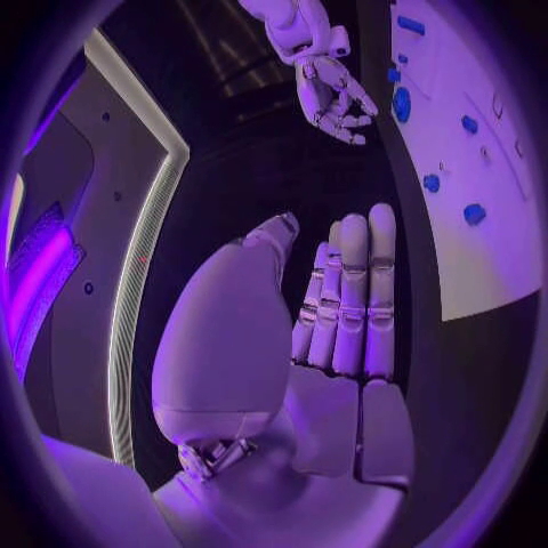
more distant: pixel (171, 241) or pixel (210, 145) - Pixel (210, 145)
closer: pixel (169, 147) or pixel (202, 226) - Pixel (202, 226)
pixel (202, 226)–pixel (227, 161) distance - 18 inches
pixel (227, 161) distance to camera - 40 inches
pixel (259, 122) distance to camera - 40 inches
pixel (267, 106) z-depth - 41 inches
